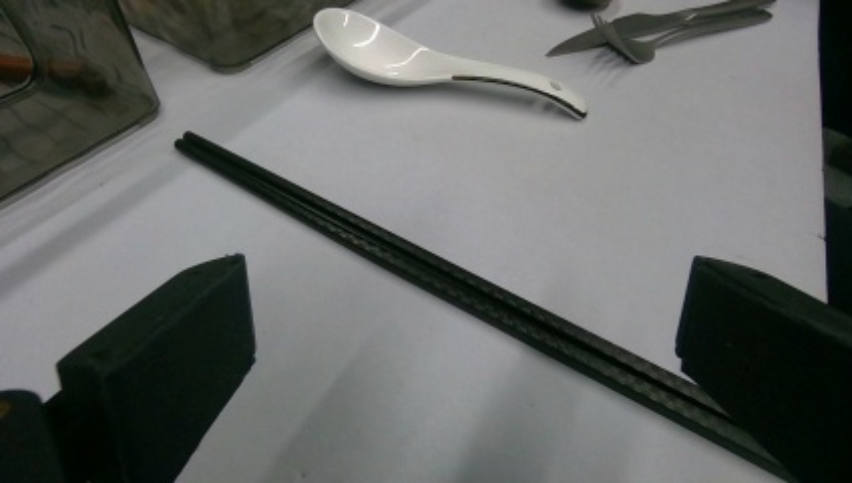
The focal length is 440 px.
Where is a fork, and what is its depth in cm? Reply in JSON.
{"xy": [637, 51], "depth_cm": 25.8}
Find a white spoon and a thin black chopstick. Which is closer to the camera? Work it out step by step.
White spoon: pixel (368, 47), depth ≈ 20.2 cm
Thin black chopstick: pixel (615, 367), depth ≈ 13.7 cm
Comparison: 13.7 < 20.2
Closer to the camera: thin black chopstick
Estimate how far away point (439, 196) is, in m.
0.17
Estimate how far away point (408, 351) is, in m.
0.14
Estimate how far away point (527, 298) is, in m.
0.15
